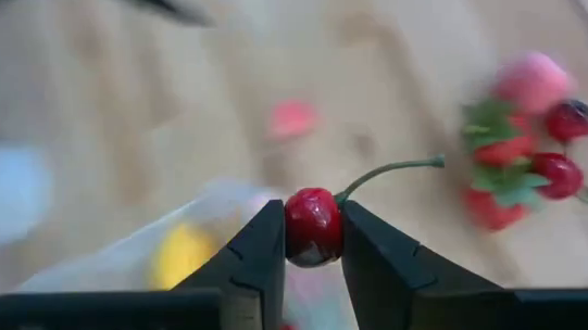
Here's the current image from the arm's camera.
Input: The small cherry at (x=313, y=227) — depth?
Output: Roughly 3.9 in
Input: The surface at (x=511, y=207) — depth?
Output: Roughly 7.1 in
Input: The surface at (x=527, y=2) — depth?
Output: Roughly 8.0 in
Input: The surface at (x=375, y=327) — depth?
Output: Roughly 3.2 in
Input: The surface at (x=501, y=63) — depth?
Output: Roughly 8.1 in
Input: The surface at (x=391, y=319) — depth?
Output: Roughly 2.8 in
